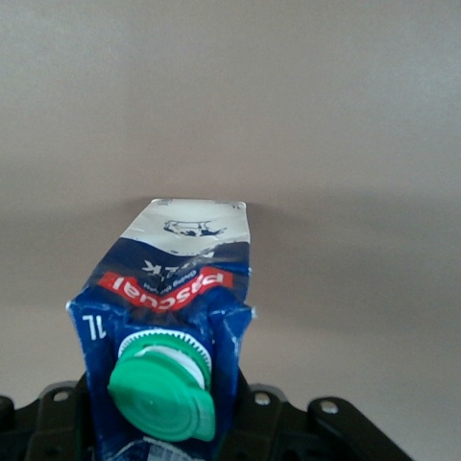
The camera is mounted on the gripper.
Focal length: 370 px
What's the grasp width for the round green cap (inches)? Format: JSON -> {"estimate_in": 1.2}
How far away from the viewer does the round green cap sit (inches)? Format: JSON -> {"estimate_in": 4.3}
